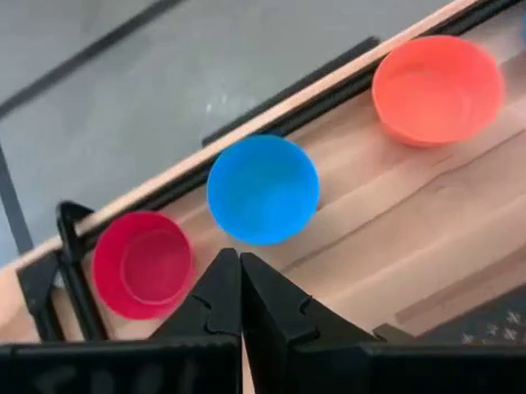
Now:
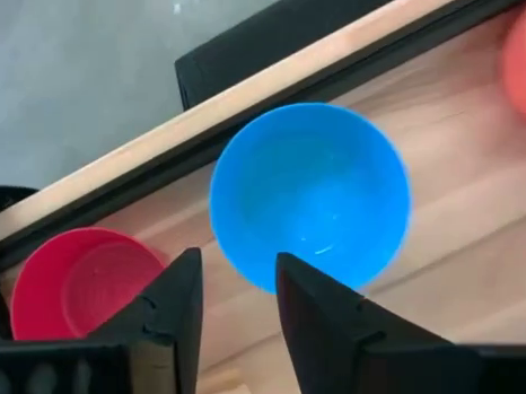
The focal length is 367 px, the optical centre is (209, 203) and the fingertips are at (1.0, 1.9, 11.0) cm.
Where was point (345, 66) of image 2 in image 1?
[287, 117]
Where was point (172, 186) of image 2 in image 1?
[192, 193]
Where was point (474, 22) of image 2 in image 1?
[361, 88]
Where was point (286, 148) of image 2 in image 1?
[252, 164]
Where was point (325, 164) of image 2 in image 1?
[272, 174]
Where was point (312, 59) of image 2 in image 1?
[267, 116]
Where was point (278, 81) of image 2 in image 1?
[249, 130]
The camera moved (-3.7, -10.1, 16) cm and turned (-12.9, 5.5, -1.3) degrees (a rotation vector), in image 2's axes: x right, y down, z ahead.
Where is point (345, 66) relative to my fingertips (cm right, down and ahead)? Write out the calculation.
Same point in image 1: (287, 117)
Lens distortion: small
Without the rotation = (287, 117) rotated by (12.9, -5.5, 1.3) degrees = (259, 27)
Shift in x = 259 - 345 = -86 px
Pixels from centre = 259 - 209 = 50 px
Depth = (focal length × move right - pixels from centre × move ahead) / shift = (367 × (-3.7) - 50 × 16) / (-86) = (-1357.9 - 800) / (-86) = -2157.9 / (-86) = 25.1 cm
Right of the camera ≈ 9.4 cm
Down from the camera ≈ -9.5 cm
From the fingertips = (right, down, depth) - fingertips = (9.4, -9.5, 25.1) - (1.0, 1.9, 11.0) = (8.4, -11.4, 14.1) cm
Between the fingers? no
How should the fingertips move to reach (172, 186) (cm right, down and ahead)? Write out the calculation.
Same point in image 1: (192, 193)
Lens distortion: small
Without the rotation = (192, 193) rotated by (12.9, -5.5, 1.3) degrees = (156, 107)
Shift in y = 107 - 186 = -79 px
Pixels from centre = 107 - 203 = -96 px
Depth = (focal length × move down - pixels from centre × move ahead) / shift = (367 × (-10.1) - (-96) × 16) / (-79) = (-3706.7 - (-1536)) / (-79) = -2170.7 / (-79) = 27.5 cm
Right of the camera = (x - centre x) × depth / focal length = (172 - 209) × 27.5 / 367 = -2.8 cm
Down from the camera = (y - centre y) × depth / focal length = (186 - 203) × 27.5 / 367 = -1.3 cm
From the fingertips = (right, down, depth) - fingertips = (-2.8, -1.3, 27.5) - (1.0, 1.9, 11.0) = (-3.8, -3.2, 16.5) cm
Between the fingers? no
